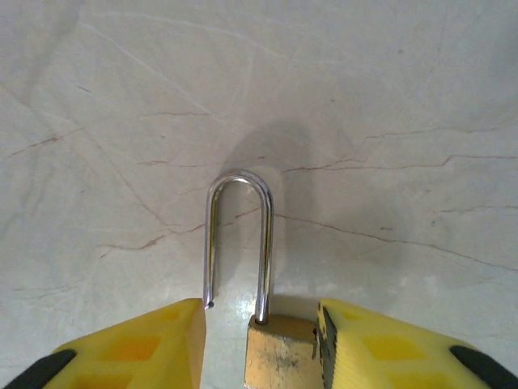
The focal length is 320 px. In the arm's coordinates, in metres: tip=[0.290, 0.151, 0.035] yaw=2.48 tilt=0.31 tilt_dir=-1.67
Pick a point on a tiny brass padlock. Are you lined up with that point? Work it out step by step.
Tiny brass padlock: pixel (279, 356)
Going straight down, the gripper lands at: (271, 278)
Gap right in the image ≈ 0.004 m
Gap up in the image ≈ -0.022 m
Image right, in the arm's axes = (cos(yaw), sin(yaw)) = (cos(2.48), sin(2.48)) = (-0.789, 0.614)
Image up, in the arm's axes = (-sin(yaw), cos(yaw)) = (-0.614, -0.789)
Move = gap right × image right + gap up × image up = 0.004 × (-0.789, 0.614) + (-0.022) × (-0.614, -0.789) = (0.010, 0.020) m
New position = tip + move = (0.290, 0.151) + (0.010, 0.020) = (0.300, 0.171) m
Length of the move = √(0.010² + 0.020²) = 0.022 m
Lined up (within 0.02 m)? 0.022 ≥ 0.02, so no
